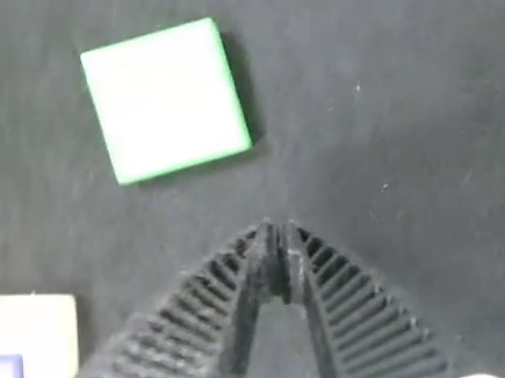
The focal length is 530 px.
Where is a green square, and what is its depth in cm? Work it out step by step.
Pixel: (165, 100)
Edge pixels: (99, 121), (233, 81)
Size in pixels = √((233 − 99)² + (121 − 81)²) = 140 px
Real size ≈ 3.6 cm
Distance from the camera = focal length × real size ÷ size in pixels = 530 × 3.6 ÷ 140 = 13.6 cm
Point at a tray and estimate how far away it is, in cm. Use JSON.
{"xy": [7, 324], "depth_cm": 14.7}
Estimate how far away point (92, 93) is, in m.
0.14
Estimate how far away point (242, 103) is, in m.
0.15
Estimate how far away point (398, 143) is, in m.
0.14
